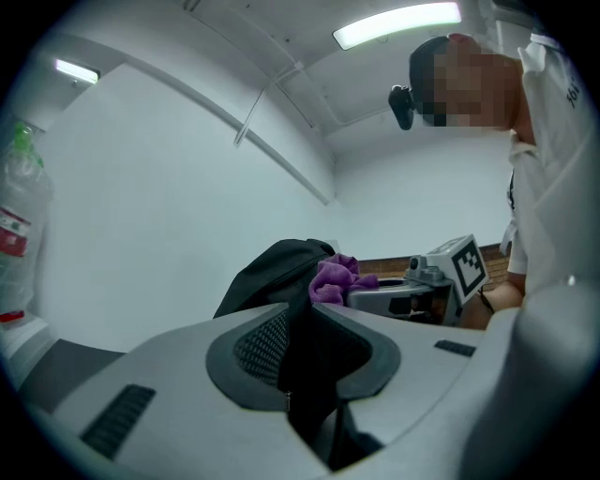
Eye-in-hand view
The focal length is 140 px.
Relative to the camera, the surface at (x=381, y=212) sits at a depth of 59 in.
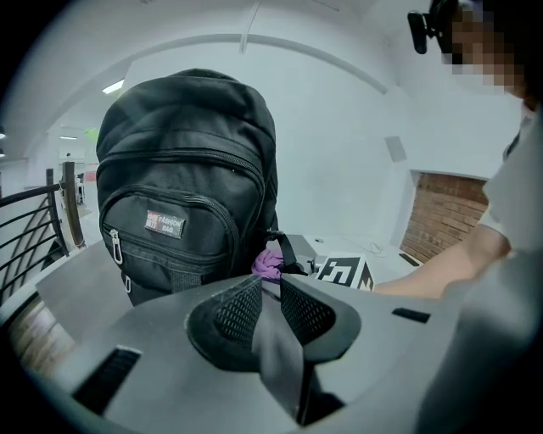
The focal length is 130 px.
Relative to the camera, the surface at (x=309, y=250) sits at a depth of 27 in.
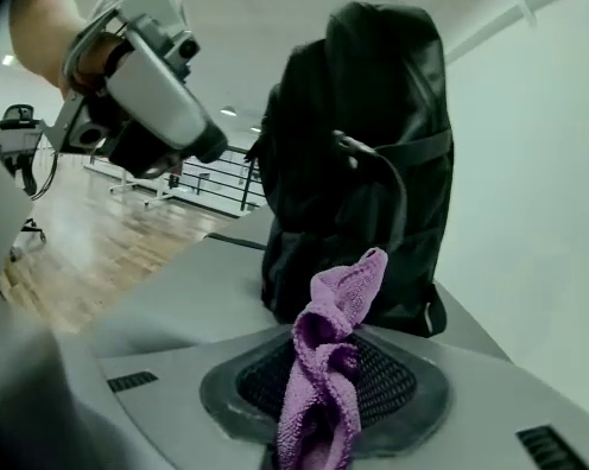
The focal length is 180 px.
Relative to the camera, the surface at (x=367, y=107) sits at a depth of 6 in.
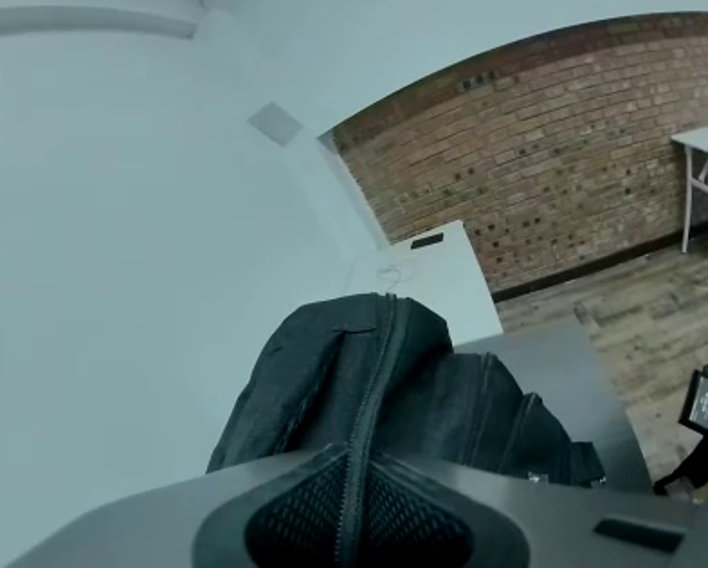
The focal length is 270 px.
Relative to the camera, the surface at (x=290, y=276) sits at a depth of 38 in.
